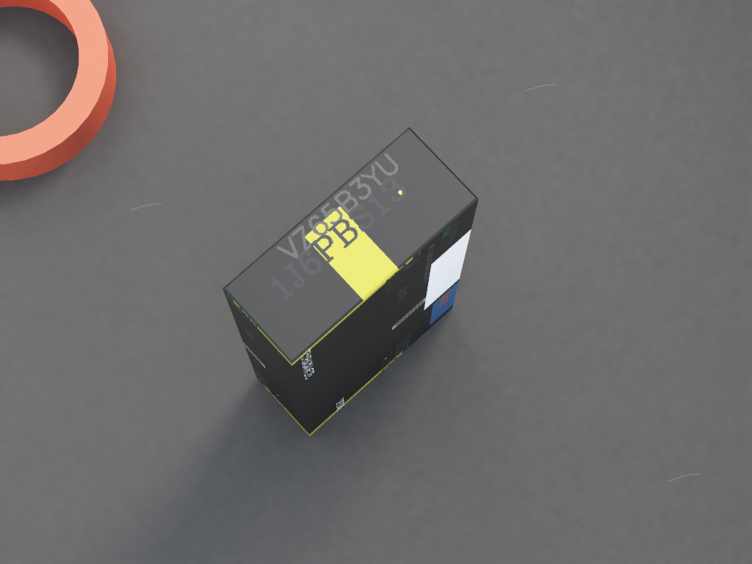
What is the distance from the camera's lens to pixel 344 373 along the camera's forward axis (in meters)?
0.636

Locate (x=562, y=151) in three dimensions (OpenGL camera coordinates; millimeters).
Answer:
(89, 63, -739)

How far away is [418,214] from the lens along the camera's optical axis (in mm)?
547

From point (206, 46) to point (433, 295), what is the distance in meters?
0.191

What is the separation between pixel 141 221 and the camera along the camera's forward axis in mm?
729

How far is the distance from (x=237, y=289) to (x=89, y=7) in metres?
0.247

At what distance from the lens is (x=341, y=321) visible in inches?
21.26

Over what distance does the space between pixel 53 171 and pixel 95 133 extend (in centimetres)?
2.7

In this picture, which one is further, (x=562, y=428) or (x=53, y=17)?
(x=53, y=17)

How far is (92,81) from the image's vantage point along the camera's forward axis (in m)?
0.720

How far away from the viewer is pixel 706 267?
725 mm

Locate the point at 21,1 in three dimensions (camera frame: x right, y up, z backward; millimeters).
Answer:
(-172, 136, -748)

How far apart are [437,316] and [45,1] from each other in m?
0.241

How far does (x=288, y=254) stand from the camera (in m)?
0.544

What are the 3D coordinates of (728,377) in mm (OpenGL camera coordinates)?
(163, -44, -713)

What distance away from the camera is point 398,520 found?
0.696 meters

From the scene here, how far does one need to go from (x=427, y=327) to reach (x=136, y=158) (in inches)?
6.38

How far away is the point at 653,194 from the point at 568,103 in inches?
2.38

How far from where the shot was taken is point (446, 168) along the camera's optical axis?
1.810ft
